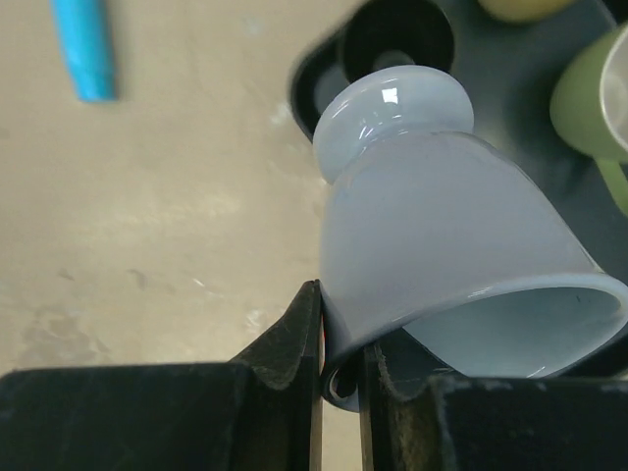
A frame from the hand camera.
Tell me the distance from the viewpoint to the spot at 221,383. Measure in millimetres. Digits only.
35

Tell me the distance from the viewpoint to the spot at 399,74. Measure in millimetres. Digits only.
144

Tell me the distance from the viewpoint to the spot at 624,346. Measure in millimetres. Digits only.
322

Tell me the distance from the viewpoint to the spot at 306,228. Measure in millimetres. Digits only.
355

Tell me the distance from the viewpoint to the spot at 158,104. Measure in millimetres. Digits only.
357

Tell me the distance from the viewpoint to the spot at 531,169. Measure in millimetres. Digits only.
317

